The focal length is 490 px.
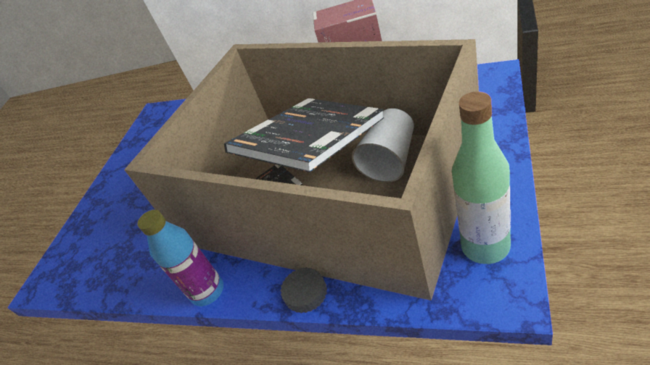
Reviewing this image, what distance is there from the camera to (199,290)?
25.89 inches

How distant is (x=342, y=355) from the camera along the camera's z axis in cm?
157.6

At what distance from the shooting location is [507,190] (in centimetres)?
53.3

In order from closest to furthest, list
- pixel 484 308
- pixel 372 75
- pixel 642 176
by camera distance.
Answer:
pixel 484 308, pixel 372 75, pixel 642 176

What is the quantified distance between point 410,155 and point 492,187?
0.268 meters

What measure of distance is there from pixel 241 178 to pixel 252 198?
0.089 feet

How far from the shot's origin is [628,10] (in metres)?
2.412

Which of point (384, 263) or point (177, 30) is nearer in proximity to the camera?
point (384, 263)

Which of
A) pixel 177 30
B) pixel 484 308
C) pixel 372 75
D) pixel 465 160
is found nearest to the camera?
pixel 465 160

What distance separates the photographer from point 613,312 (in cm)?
144.1

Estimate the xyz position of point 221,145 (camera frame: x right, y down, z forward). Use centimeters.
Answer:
(-17.1, -6.1, 81.3)

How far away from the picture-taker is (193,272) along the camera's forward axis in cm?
63.7

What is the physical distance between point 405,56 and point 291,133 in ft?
0.649

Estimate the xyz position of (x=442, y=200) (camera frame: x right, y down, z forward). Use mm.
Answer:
(141, 21, 590)

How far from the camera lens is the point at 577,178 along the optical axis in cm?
180.3

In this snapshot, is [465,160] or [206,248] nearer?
[465,160]

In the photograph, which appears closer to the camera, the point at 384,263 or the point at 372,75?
the point at 384,263

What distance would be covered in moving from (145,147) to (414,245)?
15.73 inches

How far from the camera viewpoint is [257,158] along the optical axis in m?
0.636

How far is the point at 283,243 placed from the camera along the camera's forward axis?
637 mm

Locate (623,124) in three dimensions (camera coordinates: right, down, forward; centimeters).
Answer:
(116.7, -22.8, 192.3)

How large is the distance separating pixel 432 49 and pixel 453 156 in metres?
0.162

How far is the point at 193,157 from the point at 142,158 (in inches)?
3.88
